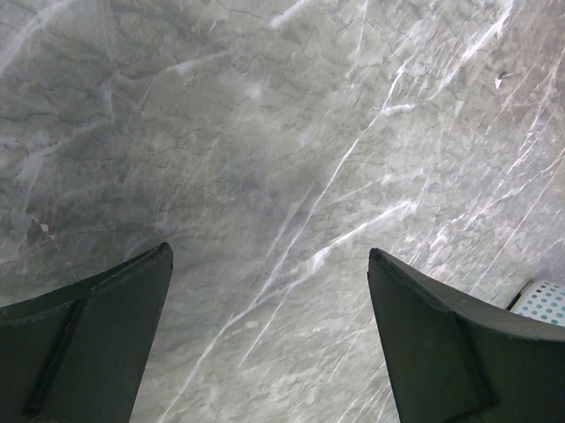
Input: When you look at this photo, can you tell me which of the two, the point at column 260, row 291 or the point at column 485, row 297, is positioned farther away from the camera that took it?
Output: The point at column 485, row 297.
Input: How far does the point at column 497, row 51 lie from the point of view of this shot in inches? A rough figure will do.
Output: 9 inches.
Input: Report the point-to-point distance between the point at column 260, row 291 and the point at column 497, row 51. (in inches) A rough figure will do.
Output: 9 inches.
Input: In three-dimensional space, how far apart are the point at column 309, row 380 and the point at column 485, row 297 in inches? A rough figure will do.
Output: 11 inches.
Input: Can you tell how far the point at column 374, row 156 is from the camera in inches? A rough figure will do.
Output: 8 inches.
Input: Does the point at column 224, row 278 lie beyond 16 inches of the camera? Answer yes or no.
Output: No.
Input: Based on this photo, what's the distance between the point at column 387, row 153 and the point at column 224, row 278 in inches? A rough figure will do.
Output: 5 inches.
Input: What's the depth of the point at column 387, row 153 in this frame in inches? A rough figure will do.
Output: 8 inches.
